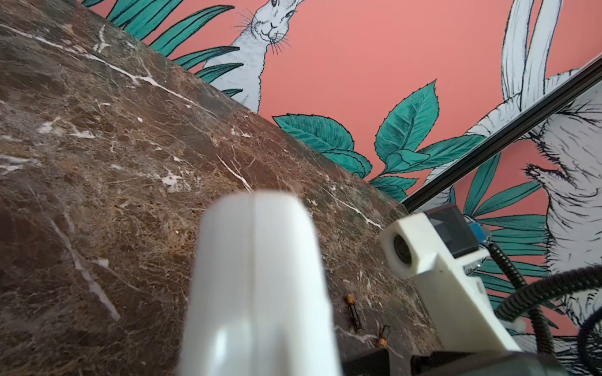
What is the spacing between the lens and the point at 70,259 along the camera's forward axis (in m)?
0.203

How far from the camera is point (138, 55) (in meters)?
0.395

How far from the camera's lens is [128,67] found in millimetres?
366

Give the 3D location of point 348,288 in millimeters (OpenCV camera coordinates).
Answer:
(65, 132, 440)

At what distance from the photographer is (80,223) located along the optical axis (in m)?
0.220

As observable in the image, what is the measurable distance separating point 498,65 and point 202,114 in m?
0.663

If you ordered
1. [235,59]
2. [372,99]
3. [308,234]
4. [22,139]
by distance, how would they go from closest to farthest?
1. [308,234]
2. [22,139]
3. [235,59]
4. [372,99]

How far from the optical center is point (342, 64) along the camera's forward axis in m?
0.591

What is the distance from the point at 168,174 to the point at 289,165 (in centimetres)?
25.7

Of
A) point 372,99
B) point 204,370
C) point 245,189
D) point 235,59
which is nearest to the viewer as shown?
point 204,370

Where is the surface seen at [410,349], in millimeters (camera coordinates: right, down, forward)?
(158, 220, 467)

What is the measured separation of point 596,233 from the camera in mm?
676

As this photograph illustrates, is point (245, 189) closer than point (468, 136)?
Yes

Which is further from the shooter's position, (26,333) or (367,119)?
(367,119)

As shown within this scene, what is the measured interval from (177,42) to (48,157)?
321mm

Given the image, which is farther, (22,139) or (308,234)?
(22,139)

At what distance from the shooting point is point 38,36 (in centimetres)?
28.8

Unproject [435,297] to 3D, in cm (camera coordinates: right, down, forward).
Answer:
(8.2, 6.2, 19.5)

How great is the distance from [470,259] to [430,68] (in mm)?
575

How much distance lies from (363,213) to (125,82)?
492mm

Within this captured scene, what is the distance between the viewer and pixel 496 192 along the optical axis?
32.52 inches

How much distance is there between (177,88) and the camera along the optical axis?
0.419 m

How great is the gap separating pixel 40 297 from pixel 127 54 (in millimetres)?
317
